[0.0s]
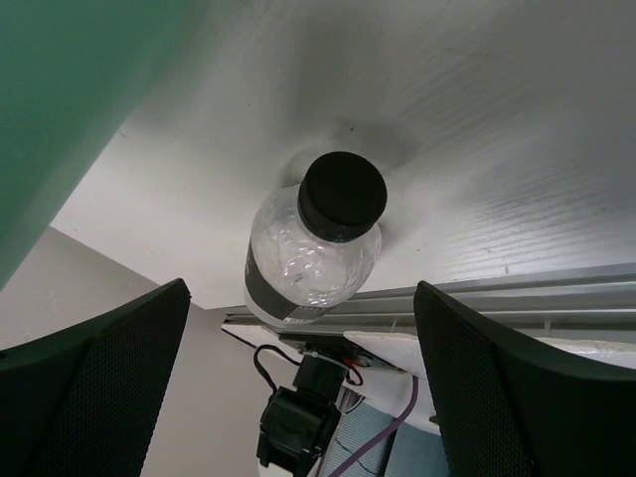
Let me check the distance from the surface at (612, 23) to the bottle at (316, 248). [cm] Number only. 11
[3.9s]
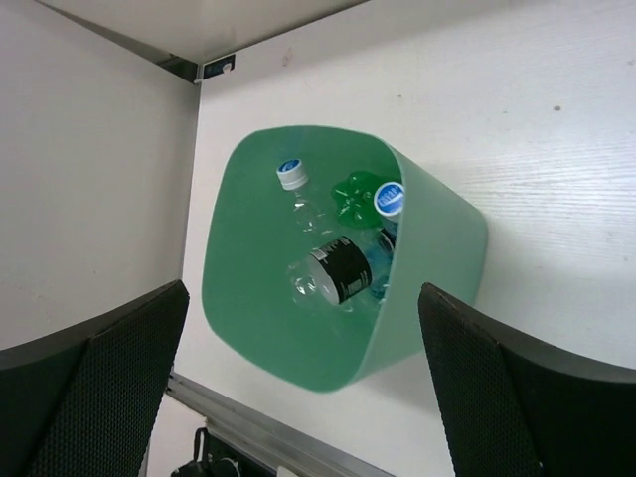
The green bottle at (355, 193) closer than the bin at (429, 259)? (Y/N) N
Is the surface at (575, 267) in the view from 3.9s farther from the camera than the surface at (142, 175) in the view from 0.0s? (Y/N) Y
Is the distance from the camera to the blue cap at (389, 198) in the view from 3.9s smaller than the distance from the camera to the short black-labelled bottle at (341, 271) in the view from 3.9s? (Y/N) Y
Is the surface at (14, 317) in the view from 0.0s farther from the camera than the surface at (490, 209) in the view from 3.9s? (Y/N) Y
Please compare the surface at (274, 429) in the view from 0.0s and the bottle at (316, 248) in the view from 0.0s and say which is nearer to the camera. bottle at (316, 248) in the view from 0.0s
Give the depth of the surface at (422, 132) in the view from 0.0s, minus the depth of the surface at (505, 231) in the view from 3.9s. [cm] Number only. -32
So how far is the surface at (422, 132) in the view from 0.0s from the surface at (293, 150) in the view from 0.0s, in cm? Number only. 6
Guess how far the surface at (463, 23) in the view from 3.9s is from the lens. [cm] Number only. 51
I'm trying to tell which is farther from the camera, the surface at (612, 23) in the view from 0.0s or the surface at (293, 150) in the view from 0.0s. surface at (293, 150) in the view from 0.0s
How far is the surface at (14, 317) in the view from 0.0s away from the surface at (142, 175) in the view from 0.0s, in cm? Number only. 51
